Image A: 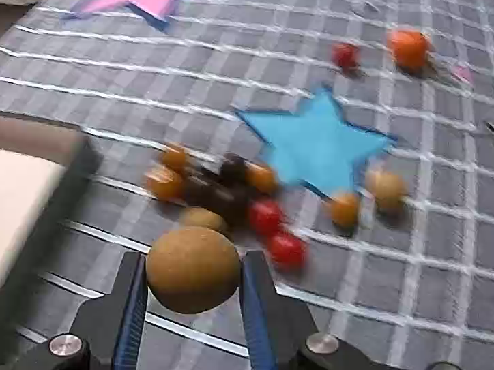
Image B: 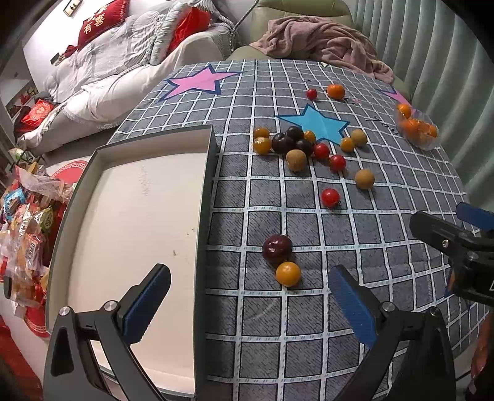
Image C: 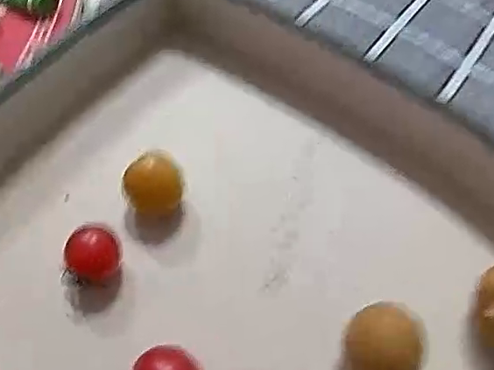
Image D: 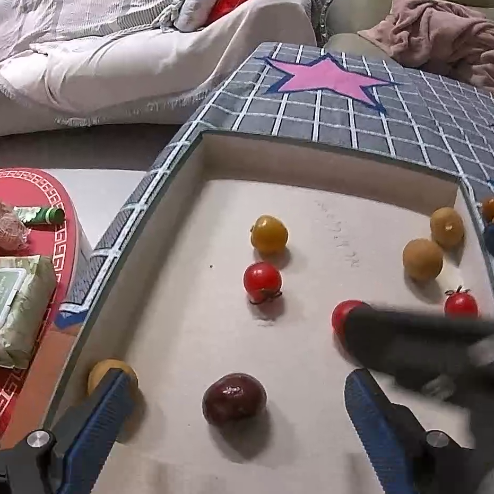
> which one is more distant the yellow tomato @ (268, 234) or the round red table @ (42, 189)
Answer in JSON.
{"answer": "round red table"}
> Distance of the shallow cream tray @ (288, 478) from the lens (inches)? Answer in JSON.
{"answer_in": 4.9}
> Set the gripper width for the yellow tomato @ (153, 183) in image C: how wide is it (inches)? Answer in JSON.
{"answer_in": 0.8}
